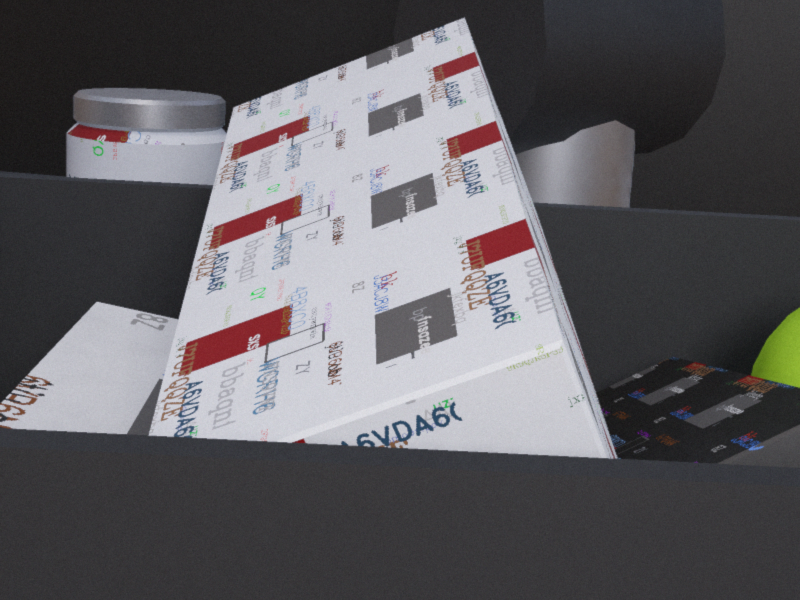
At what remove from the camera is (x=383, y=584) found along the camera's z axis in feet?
0.617

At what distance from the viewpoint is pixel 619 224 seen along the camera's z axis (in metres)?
0.433

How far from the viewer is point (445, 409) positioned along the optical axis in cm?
20.2

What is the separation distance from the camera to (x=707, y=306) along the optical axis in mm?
439

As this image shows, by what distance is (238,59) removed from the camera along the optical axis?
1213 millimetres

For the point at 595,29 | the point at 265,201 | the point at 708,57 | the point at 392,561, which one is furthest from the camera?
the point at 708,57

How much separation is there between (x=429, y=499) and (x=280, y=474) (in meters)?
0.021

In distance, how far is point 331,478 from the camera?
18.4 cm

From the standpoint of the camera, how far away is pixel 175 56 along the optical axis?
122.3 cm

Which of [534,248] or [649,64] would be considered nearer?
[534,248]

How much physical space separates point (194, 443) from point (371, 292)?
5.9 cm

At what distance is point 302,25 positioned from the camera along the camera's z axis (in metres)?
1.197

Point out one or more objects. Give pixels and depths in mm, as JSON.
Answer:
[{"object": "box", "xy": [379, 274], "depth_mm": 244}]

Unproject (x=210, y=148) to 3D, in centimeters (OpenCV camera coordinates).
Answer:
(-9.1, -7.3, 63.7)

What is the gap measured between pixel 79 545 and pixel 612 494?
0.075m

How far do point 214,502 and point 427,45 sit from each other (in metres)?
0.205

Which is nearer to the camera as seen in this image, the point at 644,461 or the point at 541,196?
the point at 644,461

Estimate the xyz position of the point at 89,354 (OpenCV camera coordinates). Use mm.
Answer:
(-76, 13, 325)
